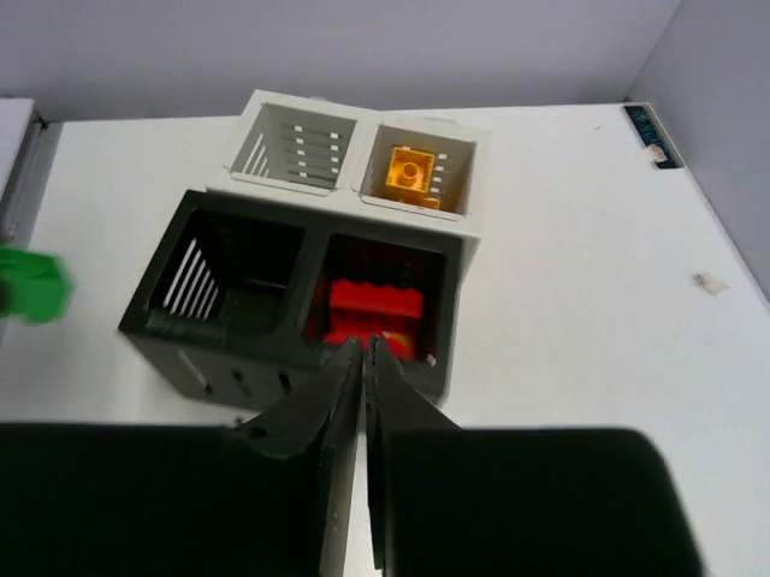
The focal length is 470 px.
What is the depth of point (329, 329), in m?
0.34
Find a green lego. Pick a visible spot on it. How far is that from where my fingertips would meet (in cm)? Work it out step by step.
Where the fingertips would meet: at (365, 348), depth ≈ 14.9 cm
Green lego: at (36, 287), depth ≈ 19.9 cm
Ahead = object depth - fingertip depth = 19.9 - 14.9 = 5.0 cm
Right of the fingertips ≈ -14.3 cm
Down from the fingertips ≈ -2.0 cm
Total distance = √(ahead² + right² + down²) = √(5.0² + (-14.3)² + (-2.0)²) = 15.3 cm
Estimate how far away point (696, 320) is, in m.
0.45
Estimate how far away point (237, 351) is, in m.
0.26
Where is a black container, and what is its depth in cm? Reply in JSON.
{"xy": [209, 285], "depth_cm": 35.4}
